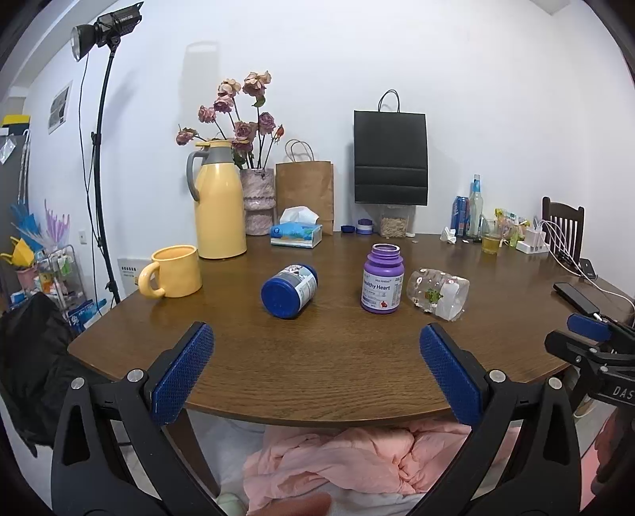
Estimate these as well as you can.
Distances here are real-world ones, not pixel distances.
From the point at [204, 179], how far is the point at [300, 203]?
Straight line: 39.0cm.

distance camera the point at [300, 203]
Around 87.2cm.

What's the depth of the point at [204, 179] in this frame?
Estimated at 55.4cm.

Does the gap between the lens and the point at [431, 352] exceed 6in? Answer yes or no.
no

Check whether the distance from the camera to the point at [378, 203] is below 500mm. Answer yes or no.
no

